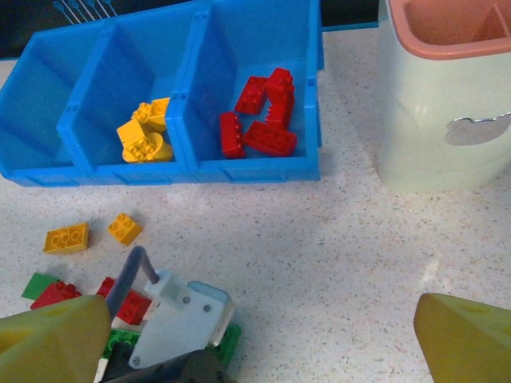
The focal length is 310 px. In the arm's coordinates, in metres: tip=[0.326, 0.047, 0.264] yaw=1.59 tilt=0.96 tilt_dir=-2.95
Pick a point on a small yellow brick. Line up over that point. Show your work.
Small yellow brick: pixel (124, 229)
Going straight down, the gripper lands at: (320, 343)
Gap right in the image ≈ -0.238 m
Gap up in the image ≈ 0.137 m
Image right, in the arm's axes = (cos(yaw), sin(yaw)) = (cos(1.59), sin(1.59)) = (-0.019, 1.000)
Image up, in the arm's axes = (-sin(yaw), cos(yaw)) = (-1.000, -0.019)
Move = gap right × image right + gap up × image up = -0.238 × (-0.019, 1.000) + 0.137 × (-1.000, -0.019) = (-0.132, -0.241) m
Target = tip + move = (0.326, 0.047) + (-0.132, -0.241) = (0.194, -0.194) m
Length of the move = √((-0.132)² + (-0.241)²) = 0.275 m
Lined up to begin with (within 0.02 m)? 0.275 ≥ 0.02, so no
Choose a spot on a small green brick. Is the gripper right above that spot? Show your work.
Small green brick: pixel (40, 281)
Going straight down, the gripper lands at: (320, 343)
Gap right in the image ≈ -0.347 m
Gap up in the image ≈ 0.075 m
Image right, in the arm's axes = (cos(yaw), sin(yaw)) = (cos(1.59), sin(1.59)) = (-0.019, 1.000)
Image up, in the arm's axes = (-sin(yaw), cos(yaw)) = (-1.000, -0.019)
Move = gap right × image right + gap up × image up = -0.347 × (-0.019, 1.000) + 0.075 × (-1.000, -0.019) = (-0.068, -0.348) m
Target = tip + move = (0.326, 0.047) + (-0.068, -0.348) = (0.258, -0.301) m
Length of the move = √((-0.068)² + (-0.348)²) = 0.355 m
Lined up (within 0.02 m)? 0.355 ≥ 0.02, so no
